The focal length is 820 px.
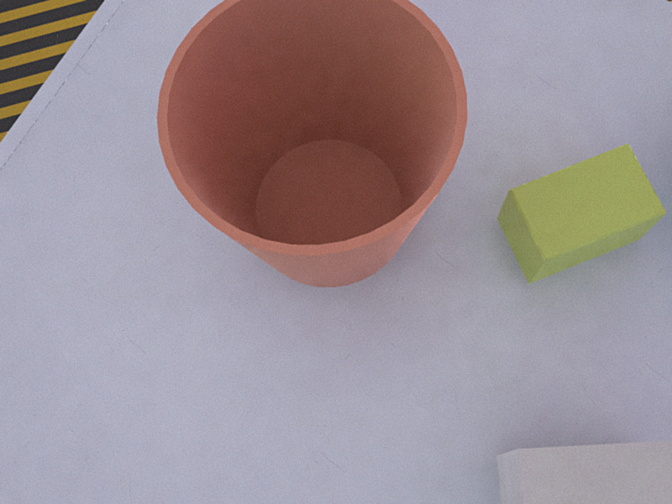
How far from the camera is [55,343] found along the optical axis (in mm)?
314

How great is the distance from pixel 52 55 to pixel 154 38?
1.306 meters

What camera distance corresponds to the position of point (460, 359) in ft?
1.000

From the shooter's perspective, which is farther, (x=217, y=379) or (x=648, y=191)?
(x=217, y=379)

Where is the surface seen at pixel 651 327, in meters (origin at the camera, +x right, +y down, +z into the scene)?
(0.118, 0.028, 0.305)

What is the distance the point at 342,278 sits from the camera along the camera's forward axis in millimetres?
289

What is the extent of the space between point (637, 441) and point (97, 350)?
203 millimetres

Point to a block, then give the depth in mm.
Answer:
[579, 212], 284 mm

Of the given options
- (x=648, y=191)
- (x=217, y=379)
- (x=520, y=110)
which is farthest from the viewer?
(x=520, y=110)

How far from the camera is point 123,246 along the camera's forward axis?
1.064 ft

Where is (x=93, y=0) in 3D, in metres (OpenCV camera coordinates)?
(-0.467, -0.485, 1.571)

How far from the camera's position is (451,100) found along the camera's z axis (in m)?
0.241

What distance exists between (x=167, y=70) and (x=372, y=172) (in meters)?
0.106

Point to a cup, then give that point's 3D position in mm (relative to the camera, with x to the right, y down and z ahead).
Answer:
(313,128), at (-9, -48, 321)

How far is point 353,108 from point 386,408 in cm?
11.2

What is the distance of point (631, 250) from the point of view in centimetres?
31.3

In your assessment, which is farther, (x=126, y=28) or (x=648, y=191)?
(x=126, y=28)

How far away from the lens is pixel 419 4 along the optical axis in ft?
1.144

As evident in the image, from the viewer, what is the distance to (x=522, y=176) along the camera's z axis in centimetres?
32.4
